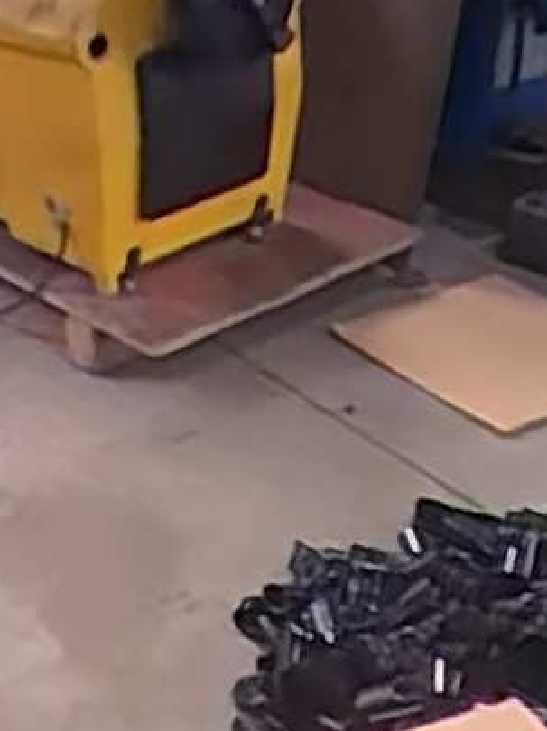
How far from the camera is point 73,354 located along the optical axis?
1.563 metres

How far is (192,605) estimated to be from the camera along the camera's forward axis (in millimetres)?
1209

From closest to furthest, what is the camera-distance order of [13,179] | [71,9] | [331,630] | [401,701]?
[401,701] < [331,630] < [71,9] < [13,179]

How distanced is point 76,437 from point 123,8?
1.434 feet

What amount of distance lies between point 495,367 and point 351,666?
524 mm

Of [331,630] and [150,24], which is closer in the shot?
[331,630]

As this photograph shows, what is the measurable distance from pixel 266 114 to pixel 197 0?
187 mm

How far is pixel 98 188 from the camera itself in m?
1.474

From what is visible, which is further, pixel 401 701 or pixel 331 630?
pixel 331 630

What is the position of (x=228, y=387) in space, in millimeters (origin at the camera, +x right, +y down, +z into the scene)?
(-52, 25, 1567)

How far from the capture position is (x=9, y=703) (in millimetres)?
1096

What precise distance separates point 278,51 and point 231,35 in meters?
0.079

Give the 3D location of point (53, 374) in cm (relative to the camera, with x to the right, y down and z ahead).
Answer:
(-24.9, 1.0, 154.3)

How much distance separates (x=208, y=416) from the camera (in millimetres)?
1454

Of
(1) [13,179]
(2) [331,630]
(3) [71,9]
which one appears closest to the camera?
(2) [331,630]

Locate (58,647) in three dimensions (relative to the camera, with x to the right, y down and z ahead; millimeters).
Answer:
(-186, 243, 1158)

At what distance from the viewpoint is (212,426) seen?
4.697 feet

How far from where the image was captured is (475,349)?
1.536 meters

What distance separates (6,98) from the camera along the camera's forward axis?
1510 mm

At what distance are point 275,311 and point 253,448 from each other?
0.233 metres

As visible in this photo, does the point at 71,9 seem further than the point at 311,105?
No

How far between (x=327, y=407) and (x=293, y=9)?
427 millimetres

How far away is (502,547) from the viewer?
1172mm
